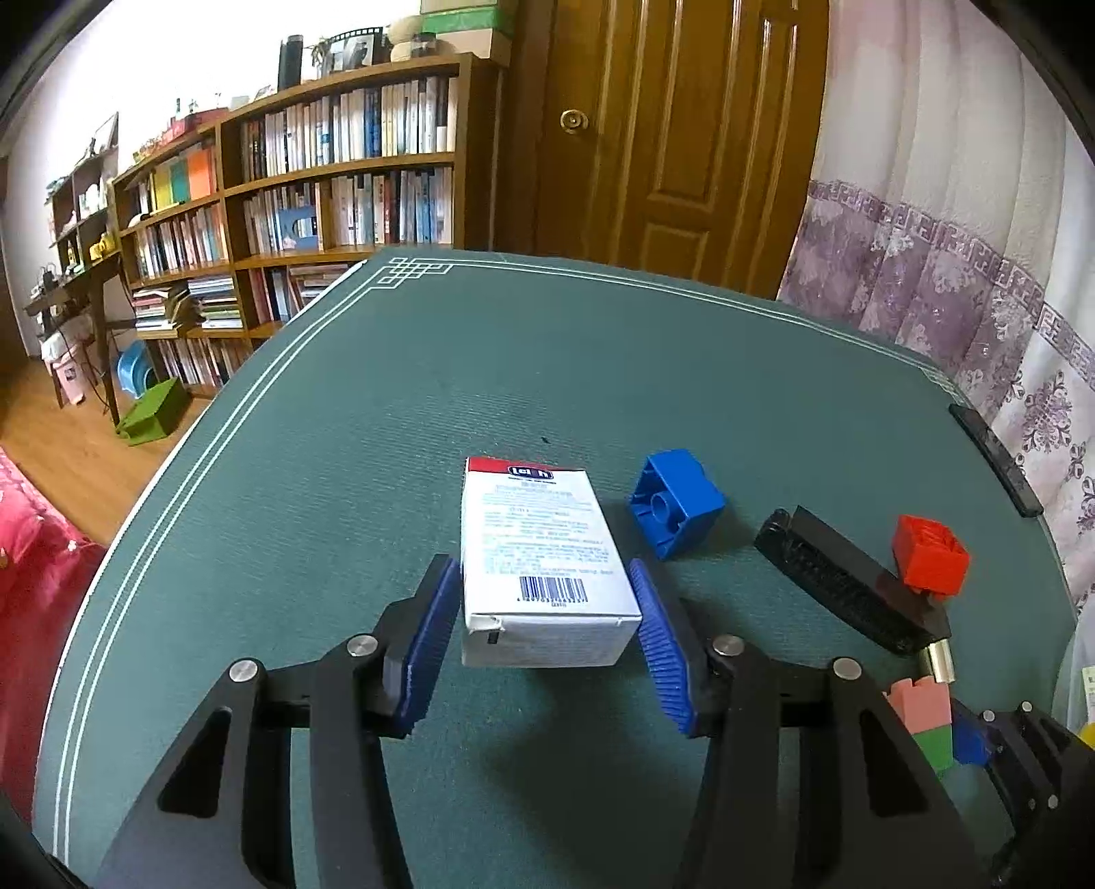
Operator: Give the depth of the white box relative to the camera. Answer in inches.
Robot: 4.3
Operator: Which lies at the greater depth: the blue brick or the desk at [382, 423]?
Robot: desk
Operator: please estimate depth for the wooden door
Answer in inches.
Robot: 32.6
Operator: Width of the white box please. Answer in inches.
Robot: 1.8
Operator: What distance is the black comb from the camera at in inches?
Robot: 5.3
